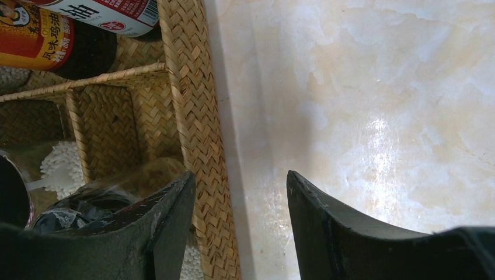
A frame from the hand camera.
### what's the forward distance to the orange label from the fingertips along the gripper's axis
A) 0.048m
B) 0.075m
B)

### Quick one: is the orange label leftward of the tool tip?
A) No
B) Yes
B)

